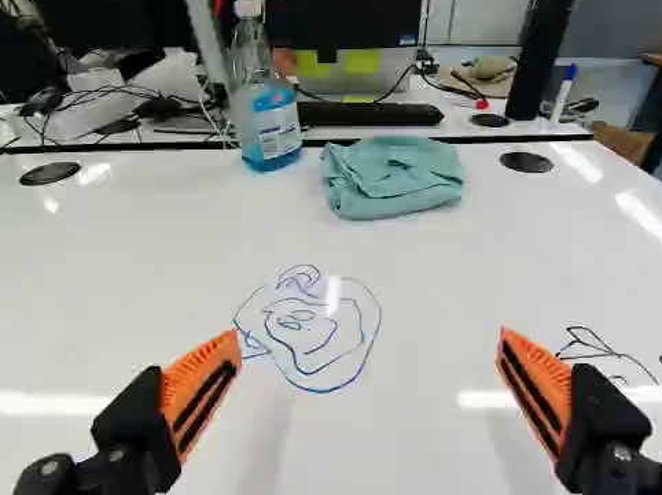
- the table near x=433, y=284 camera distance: 13.2 inches
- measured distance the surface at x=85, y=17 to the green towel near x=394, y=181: 23.8 inches
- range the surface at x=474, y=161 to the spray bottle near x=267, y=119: 14.3 inches
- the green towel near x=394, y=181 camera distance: 19.6 inches
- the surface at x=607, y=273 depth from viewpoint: 13.0 inches
